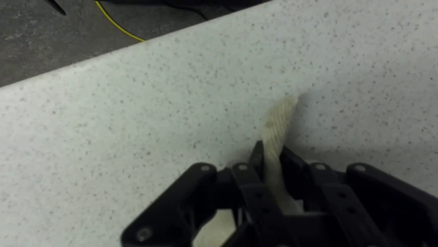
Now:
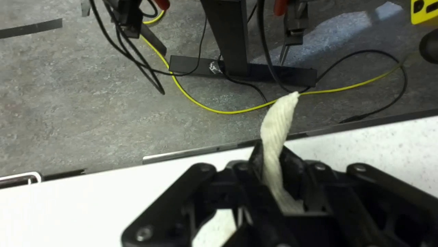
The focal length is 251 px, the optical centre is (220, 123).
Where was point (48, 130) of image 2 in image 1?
out of view
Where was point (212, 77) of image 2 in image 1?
[148, 4]
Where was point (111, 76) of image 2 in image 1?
[22, 13]
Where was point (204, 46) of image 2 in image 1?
out of view
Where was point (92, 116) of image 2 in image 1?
[12, 66]
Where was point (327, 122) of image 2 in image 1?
hidden
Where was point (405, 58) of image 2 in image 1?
out of view
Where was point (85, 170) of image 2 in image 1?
hidden
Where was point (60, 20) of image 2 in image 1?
out of view
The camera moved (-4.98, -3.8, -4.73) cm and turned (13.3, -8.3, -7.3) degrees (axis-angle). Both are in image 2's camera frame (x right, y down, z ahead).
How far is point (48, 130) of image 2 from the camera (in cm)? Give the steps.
In image 1: out of view, so can't triangulate
Depth ~ 127.3 cm
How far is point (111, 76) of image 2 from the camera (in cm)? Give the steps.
In image 1: (22, 13)
Lens distortion: small
Without the rotation = (22, 13) rotated by (-13.3, 8.3, 7.3) degrees = (96, 65)
Shift in x = 96 - 111 = -15 px
Pixels from centre = 96 - 220 = -124 px
Depth = (focal length * move right - pixels from centre * move ahead) / shift = (251 * (-4.98) - (-124) * (-4.73)) / (-15) = (-1249.98 - 586.52) / (-15) = -1836.5 / (-15) = 122.4 cm
